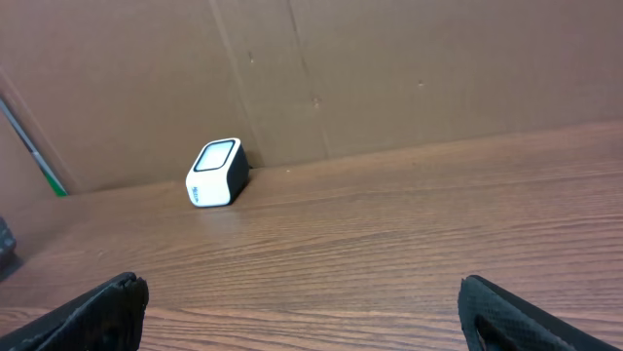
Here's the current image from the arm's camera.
Input: Tell me if the surface at (55, 323) is beyond 3.3 centimetres from the camera.
Output: yes
Input: farther from camera: the surface at (79, 152) than the surface at (363, 252)?
Output: yes
Input: How far off is the surface at (376, 122) from whoever took this picture? Use centimeters. Number only.
Output: 60.5
Input: Looking at this photo, what's the depth of the surface at (468, 310)? Use centimeters. Number only.
Output: 8.9
Input: what is distance of the surface at (561, 318) to the camera
Use centimeters. Number only.
Output: 25.1
Input: Distance of the surface at (376, 122) relative to the surface at (468, 310)? Use centimeters. Number only.
Output: 54.0
Input: Need depth of the surface at (158, 97) from the camera. Use centimeters. Number only.
Output: 69.6
